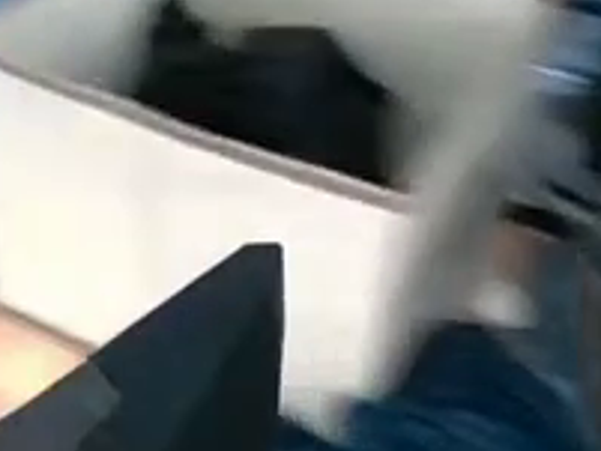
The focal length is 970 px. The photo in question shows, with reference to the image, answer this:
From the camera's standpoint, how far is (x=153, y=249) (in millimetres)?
560

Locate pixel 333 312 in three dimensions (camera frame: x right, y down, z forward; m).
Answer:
(0.018, 0.045, 0.520)

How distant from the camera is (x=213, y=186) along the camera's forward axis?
0.506 metres

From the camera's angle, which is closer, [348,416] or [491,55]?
[348,416]

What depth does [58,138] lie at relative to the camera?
544 millimetres

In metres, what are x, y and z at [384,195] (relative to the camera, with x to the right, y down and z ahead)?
(0.040, -0.015, 0.463)

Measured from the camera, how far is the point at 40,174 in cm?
57.1

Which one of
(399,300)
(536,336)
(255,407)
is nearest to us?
(255,407)

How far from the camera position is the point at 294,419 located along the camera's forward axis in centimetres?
59.1

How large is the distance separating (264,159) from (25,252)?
21.9 cm

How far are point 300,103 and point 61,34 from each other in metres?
0.166

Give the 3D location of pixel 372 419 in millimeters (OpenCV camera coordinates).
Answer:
(39, 104, 536)

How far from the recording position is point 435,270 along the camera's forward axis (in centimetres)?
58.4

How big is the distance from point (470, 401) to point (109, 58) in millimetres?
340

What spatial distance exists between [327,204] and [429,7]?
0.302 m

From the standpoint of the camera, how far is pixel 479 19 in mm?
706

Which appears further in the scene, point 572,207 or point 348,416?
point 572,207

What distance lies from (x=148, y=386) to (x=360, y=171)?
556 millimetres

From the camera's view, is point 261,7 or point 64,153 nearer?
point 64,153

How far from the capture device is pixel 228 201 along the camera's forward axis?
50.9 cm

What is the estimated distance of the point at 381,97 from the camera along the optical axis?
66.4 centimetres

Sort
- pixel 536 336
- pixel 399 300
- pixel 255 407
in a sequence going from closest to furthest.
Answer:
pixel 255 407, pixel 399 300, pixel 536 336
